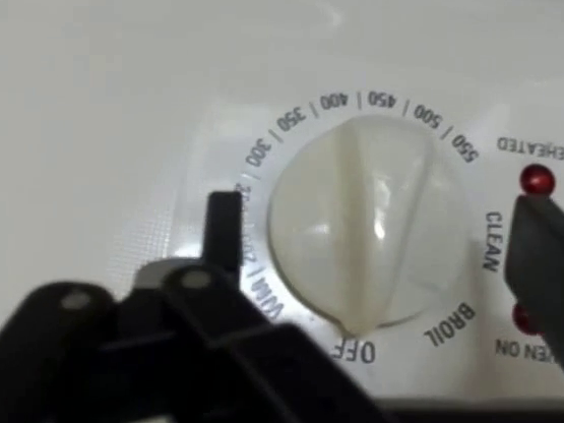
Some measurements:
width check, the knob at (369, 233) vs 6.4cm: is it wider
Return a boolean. False
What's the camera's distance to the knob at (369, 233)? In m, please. Around 0.182m.
